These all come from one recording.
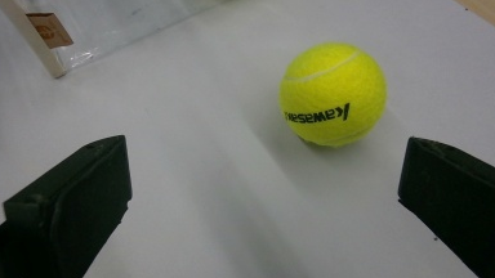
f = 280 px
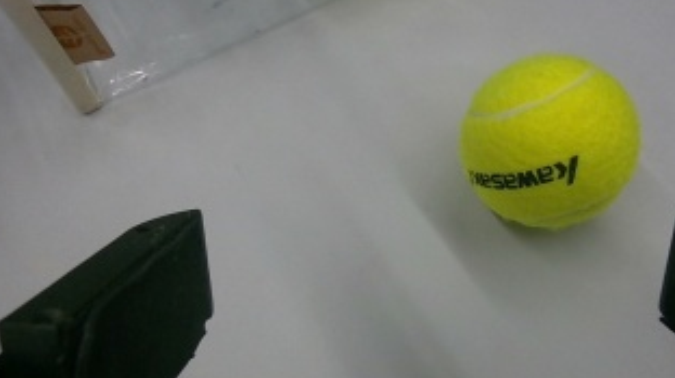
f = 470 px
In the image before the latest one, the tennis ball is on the right.
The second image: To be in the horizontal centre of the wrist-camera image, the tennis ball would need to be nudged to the left.
